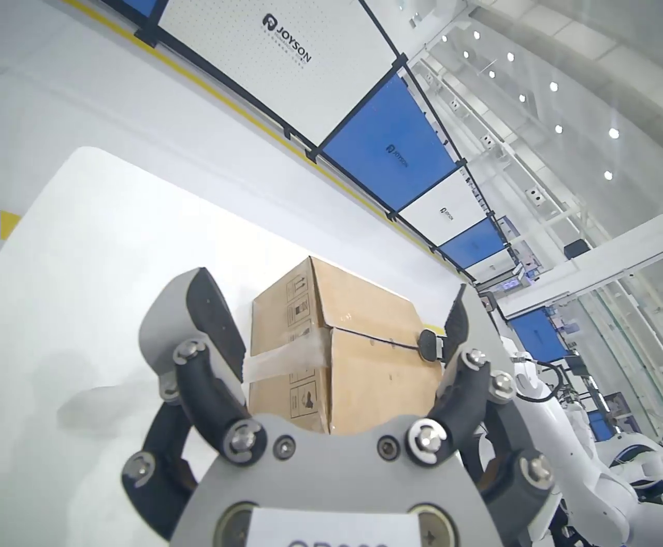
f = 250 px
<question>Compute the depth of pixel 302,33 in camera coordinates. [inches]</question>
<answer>The depth is 66 inches.</answer>
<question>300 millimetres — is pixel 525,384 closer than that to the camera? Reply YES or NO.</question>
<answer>NO.</answer>
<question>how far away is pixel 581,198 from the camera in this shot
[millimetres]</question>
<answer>Estimated at 5926 millimetres.</answer>
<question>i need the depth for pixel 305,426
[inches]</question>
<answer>It's roughly 11 inches from the lens.</answer>
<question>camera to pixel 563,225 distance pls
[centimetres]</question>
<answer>Around 616 centimetres.</answer>
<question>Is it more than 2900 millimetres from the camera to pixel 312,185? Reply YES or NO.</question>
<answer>NO.</answer>
